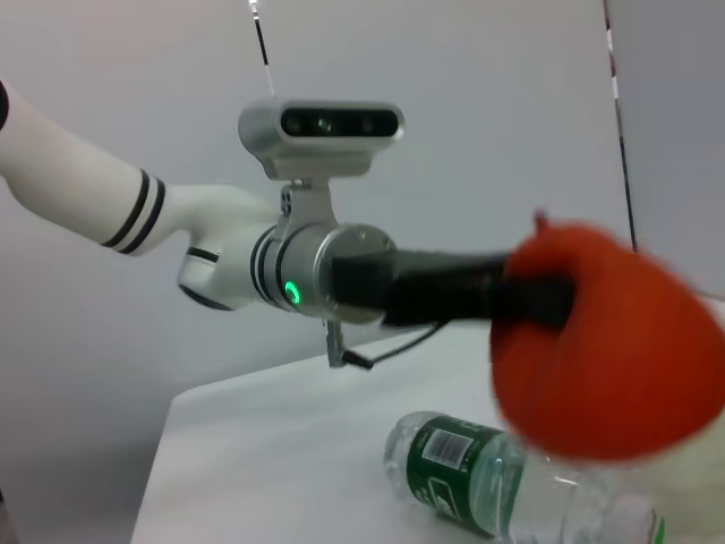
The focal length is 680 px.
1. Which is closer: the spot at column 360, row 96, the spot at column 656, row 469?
The spot at column 656, row 469
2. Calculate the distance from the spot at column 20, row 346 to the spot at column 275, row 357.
About 0.285m
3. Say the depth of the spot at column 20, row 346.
About 0.781m
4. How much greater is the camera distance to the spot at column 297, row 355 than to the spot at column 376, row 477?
About 0.332m
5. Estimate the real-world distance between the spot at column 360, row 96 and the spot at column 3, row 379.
About 0.517m
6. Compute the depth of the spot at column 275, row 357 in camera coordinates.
About 0.845m
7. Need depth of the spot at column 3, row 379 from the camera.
About 0.783m
